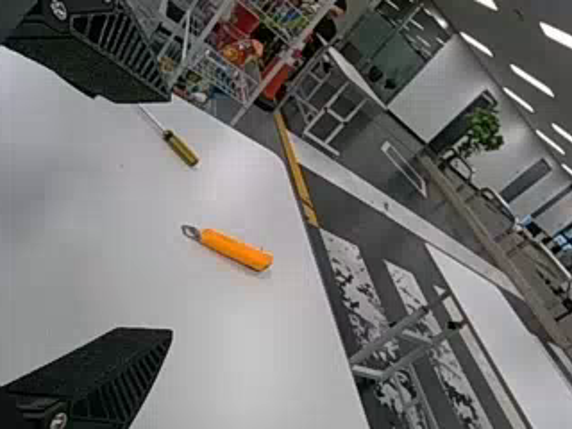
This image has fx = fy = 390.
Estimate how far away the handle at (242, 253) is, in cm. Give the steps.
True span ≈ 11.6 cm
Edges: (201, 236), (271, 265)
Apparent span = √((271 − 201)² + (265 − 236)²) = 76 px
Depth = focal length × true span ÷ apparent span = 390 × 11.6 ÷ 76 = 59.5 cm
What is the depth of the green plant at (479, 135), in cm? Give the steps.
True span ≈ 81.4 cm
Edges: (474, 110), (482, 151)
Apparent span = √((482 − 474)² + (151 − 110)²) = 42 px
Depth = focal length × true span ÷ apparent span = 390 × 81.4 ÷ 42 = 755.9 cm
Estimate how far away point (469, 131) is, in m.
7.772
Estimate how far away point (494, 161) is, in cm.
803.5
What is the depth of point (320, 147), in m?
3.984
